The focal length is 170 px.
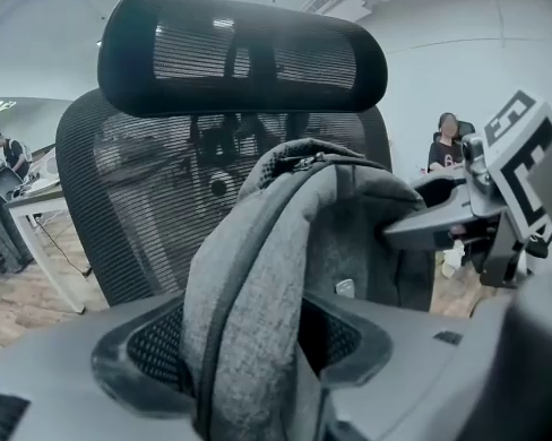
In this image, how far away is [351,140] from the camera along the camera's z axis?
0.842 feet

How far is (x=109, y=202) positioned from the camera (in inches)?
4.80

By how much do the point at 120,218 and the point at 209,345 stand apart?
15.0 centimetres

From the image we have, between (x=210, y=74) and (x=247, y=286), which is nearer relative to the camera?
(x=247, y=286)

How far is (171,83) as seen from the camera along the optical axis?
0.359 ft

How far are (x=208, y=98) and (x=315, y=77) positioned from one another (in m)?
0.14

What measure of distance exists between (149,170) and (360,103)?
0.980 feet

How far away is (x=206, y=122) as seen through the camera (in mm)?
152

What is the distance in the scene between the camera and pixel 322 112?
8.56 inches

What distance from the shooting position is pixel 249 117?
0.17 meters

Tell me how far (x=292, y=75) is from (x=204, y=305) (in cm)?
24.4

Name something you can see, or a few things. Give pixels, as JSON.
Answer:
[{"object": "mesh backrest", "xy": [139, 190]}]

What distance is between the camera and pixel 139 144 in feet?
0.41

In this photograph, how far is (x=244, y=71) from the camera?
14.2cm

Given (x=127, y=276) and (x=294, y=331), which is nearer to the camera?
(x=294, y=331)

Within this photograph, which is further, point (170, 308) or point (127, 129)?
point (127, 129)

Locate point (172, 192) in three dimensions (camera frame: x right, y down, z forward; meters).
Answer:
(-0.103, -0.027, 0.149)

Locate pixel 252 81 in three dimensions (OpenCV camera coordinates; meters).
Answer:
(-0.021, -0.152, 0.152)
